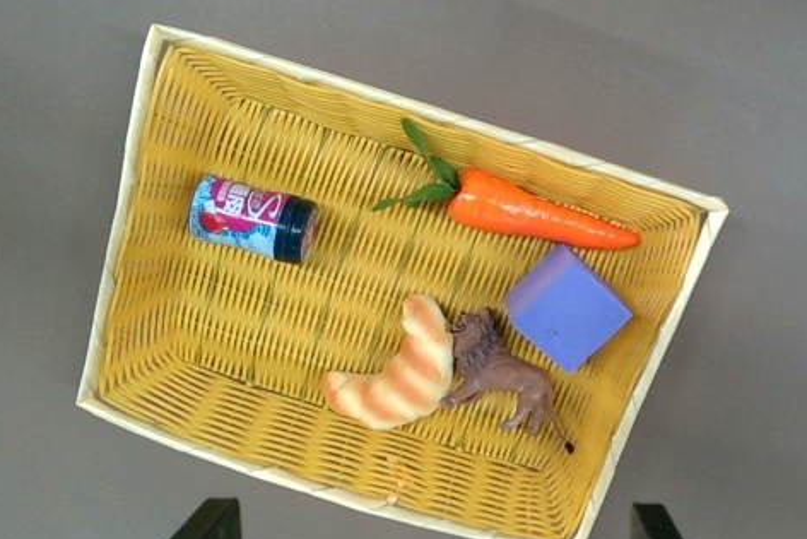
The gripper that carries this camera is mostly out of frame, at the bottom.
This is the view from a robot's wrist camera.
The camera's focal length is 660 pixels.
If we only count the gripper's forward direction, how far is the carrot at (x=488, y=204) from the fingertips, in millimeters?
309 mm.
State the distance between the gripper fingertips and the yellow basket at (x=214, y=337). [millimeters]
413 mm.
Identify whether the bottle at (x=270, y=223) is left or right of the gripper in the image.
Left.
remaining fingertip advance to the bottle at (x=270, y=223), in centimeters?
29.7 cm.
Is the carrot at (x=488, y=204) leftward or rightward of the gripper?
Right.
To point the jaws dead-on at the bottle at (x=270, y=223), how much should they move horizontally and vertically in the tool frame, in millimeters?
Left 133 mm, up 62 mm.
